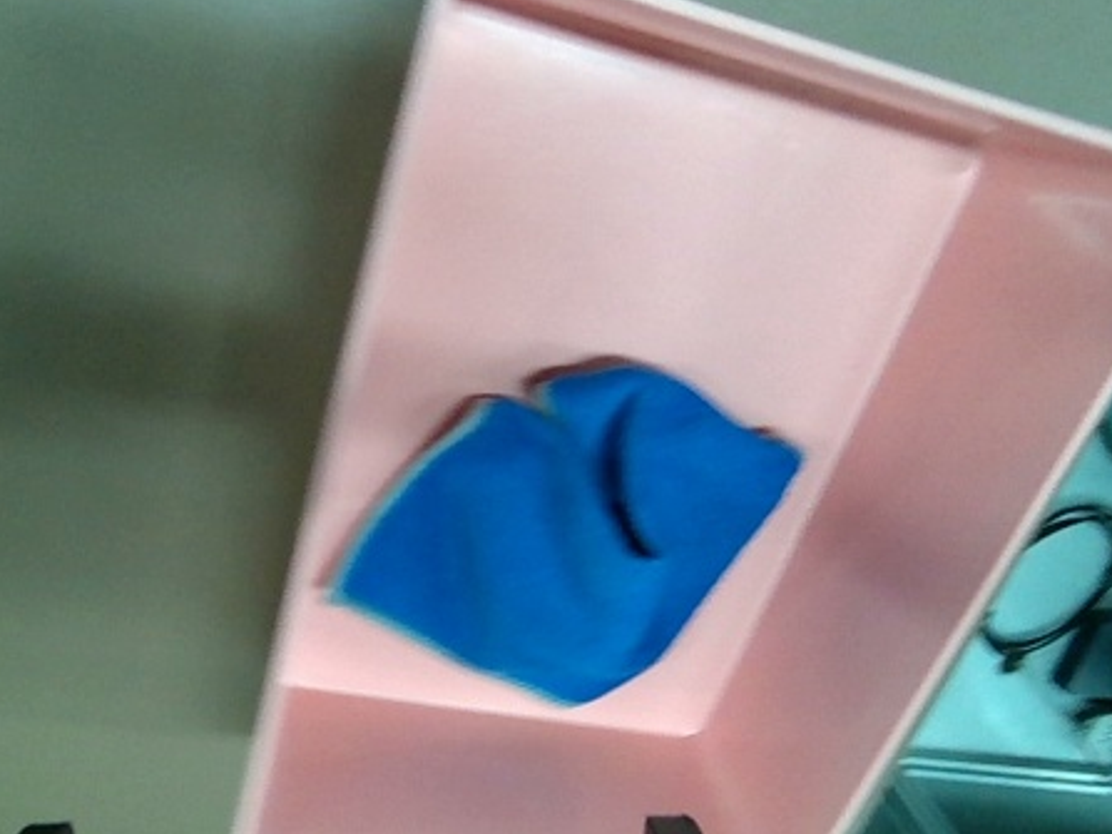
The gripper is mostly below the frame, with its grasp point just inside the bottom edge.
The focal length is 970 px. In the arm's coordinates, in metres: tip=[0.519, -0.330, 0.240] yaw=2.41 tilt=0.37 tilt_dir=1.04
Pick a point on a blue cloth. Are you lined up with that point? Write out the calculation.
Blue cloth: at (553, 541)
Going straight down, the gripper lands at: (344, 352)
Error right in the image ≈ 0.080 m
Error up in the image ≈ -0.072 m
Image right, in the arm's axes = (cos(yaw), sin(yaw)) = (cos(2.41), sin(2.41)) = (-0.744, 0.668)
Image up, in the arm's axes = (-sin(yaw), cos(yaw)) = (-0.668, -0.744)
Move = error right × image right + error up × image up = 0.080 × (-0.744, 0.668) + (-0.072) × (-0.668, -0.744) = (-0.011, 0.107) m
New position = tip + move = (0.519, -0.330) + (-0.011, 0.107) = (0.508, -0.223) m
Distance to move = √((-0.011)² + 0.107²) = 0.108 m
Lined up (within 0.02 m)? 0.108 ≥ 0.02, so no
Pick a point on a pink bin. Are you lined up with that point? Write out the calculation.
Pink bin: at (911, 272)
Going straight down, the gripper lands at: (344, 352)
Error right in the image ≈ 0.229 m
Error up in the image ≈ 0.023 m
Image right, in the arm's axes = (cos(yaw), sin(yaw)) = (cos(2.41), sin(2.41)) = (-0.744, 0.668)
Image up, in the arm's axes = (-sin(yaw), cos(yaw)) = (-0.668, -0.744)
Move = error right × image right + error up × image up = 0.229 × (-0.744, 0.668) + 0.023 × (-0.668, -0.744) = (-0.186, 0.136) m
New position = tip + move = (0.519, -0.330) + (-0.186, 0.136) = (0.333, -0.194) m
Distance to move = √((-0.186)² + 0.136²) = 0.230 m
Lined up (within 0.02 m)? 0.230 ≥ 0.02, so no
